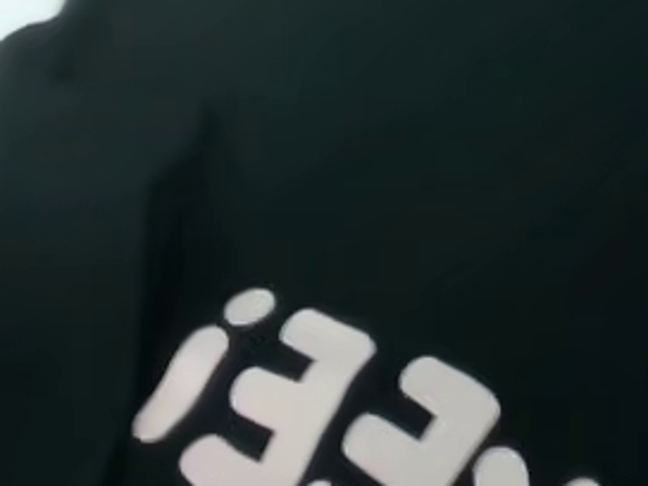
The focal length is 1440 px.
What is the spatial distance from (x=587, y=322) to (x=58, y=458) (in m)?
0.153

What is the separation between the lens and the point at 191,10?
49.3 centimetres

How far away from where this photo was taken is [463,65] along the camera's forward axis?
41.7cm

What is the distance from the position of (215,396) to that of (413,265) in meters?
0.063

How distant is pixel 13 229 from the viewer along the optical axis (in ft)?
1.540

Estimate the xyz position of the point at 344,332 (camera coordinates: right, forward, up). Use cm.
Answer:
(0.5, 38.3, -2.4)

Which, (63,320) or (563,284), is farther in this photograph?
(63,320)

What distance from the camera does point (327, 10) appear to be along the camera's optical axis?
0.460m

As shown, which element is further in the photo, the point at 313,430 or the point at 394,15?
the point at 394,15

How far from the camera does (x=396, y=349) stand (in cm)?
37.1

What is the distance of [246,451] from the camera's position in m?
0.378

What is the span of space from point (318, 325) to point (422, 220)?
4.0 centimetres

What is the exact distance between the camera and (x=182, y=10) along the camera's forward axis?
1.623 feet

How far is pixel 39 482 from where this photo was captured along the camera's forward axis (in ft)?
1.332

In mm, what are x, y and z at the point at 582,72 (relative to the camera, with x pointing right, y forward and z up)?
(71, 393, 47)

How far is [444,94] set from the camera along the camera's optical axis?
414 millimetres

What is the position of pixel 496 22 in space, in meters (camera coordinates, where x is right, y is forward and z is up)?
(0.050, 0.420, 0.065)

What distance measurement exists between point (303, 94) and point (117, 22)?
0.316ft

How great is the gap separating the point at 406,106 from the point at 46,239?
4.77 inches

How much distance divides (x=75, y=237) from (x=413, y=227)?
0.116 meters

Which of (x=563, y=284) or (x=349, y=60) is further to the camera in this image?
(x=349, y=60)
